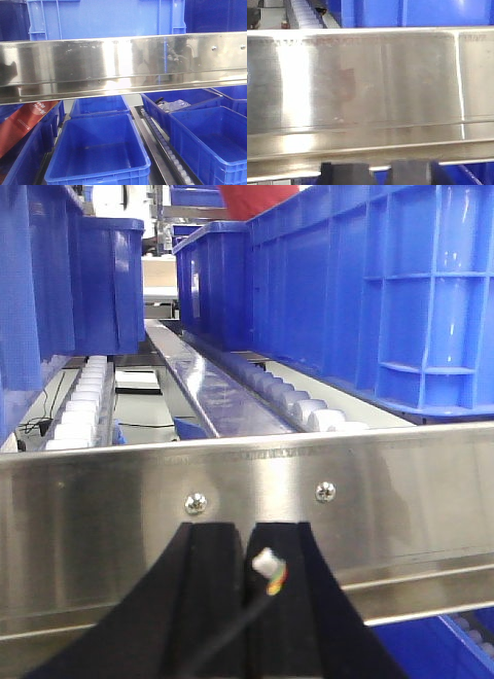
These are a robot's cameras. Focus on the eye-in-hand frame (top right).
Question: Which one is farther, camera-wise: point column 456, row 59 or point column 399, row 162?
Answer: point column 456, row 59

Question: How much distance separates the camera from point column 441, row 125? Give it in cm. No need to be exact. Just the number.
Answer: 30

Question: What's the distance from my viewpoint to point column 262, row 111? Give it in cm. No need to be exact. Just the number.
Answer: 28

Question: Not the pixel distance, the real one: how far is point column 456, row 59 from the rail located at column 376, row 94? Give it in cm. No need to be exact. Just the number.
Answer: 6

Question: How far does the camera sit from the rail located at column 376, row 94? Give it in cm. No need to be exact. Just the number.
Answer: 29

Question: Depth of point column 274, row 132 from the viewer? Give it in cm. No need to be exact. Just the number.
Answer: 28

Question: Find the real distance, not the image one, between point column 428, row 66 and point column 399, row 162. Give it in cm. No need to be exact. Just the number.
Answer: 19

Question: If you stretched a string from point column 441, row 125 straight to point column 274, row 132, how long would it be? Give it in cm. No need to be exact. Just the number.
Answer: 11

